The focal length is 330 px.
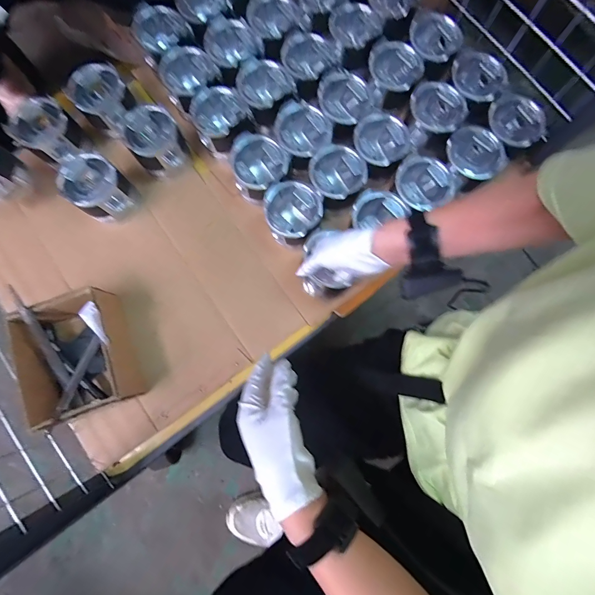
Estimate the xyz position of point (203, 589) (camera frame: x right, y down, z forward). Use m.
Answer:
(-0.200, 0.623, 0.706)

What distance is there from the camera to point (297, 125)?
0.632m

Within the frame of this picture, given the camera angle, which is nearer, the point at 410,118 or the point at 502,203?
the point at 502,203

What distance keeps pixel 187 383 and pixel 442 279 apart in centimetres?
46.3

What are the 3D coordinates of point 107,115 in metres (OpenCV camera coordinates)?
(-0.361, -0.347, 0.628)

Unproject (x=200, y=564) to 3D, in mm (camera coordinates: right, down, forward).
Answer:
(-211, 582, 720)

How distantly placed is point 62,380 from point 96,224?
0.296m

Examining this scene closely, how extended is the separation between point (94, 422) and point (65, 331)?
0.177m

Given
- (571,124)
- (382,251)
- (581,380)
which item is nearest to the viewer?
(581,380)

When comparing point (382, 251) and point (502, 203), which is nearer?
point (502, 203)

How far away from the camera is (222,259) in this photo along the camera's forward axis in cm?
64.4

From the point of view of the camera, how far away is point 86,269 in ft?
2.047

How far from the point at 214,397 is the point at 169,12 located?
72.9 cm

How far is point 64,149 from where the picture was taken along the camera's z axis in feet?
2.021

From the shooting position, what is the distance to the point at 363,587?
0.941 feet

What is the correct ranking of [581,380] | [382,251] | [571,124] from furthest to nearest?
1. [571,124]
2. [382,251]
3. [581,380]

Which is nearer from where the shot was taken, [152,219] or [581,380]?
[581,380]

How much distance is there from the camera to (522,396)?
0.692ft

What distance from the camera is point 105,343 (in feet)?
1.733

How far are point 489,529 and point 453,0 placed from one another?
821 millimetres

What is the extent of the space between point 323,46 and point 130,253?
0.529 metres

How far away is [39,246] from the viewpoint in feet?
2.129

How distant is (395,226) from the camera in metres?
0.396
